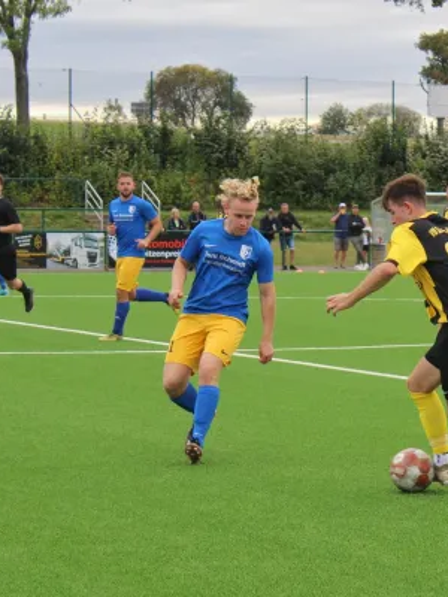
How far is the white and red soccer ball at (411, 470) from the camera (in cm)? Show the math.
Opposite edges: (411, 447), (411, 492)
Real size ≈ 26.6 cm
Size in the image = 492 - 447 = 45 px
Focal length ≈ 1410 px
Distance from the camera = focal length · real size / size in the image = 1410 · 26.6 / 45 = 833.5 cm
